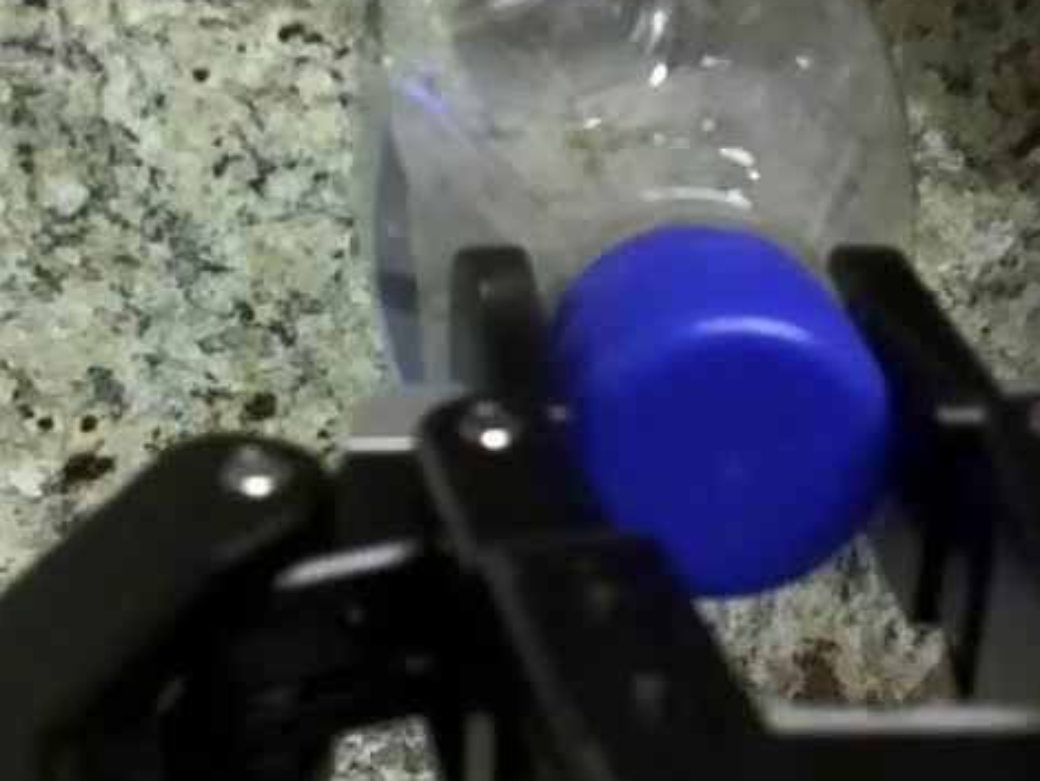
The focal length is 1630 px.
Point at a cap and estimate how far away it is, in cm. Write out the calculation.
Pixel: (728, 400)
Endpoints: (606, 251), (832, 553)
Span in pixels = sqrt((832 - 606)**2 + (553 - 251)**2) = 377 px
Actual span ~ 3.4 cm
Distance = focal length * actual span / span in pixels = 1630 * 3.4 / 377 = 14.7 cm
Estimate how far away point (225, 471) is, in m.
0.118
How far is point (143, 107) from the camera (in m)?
0.334
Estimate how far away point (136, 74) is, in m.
0.331
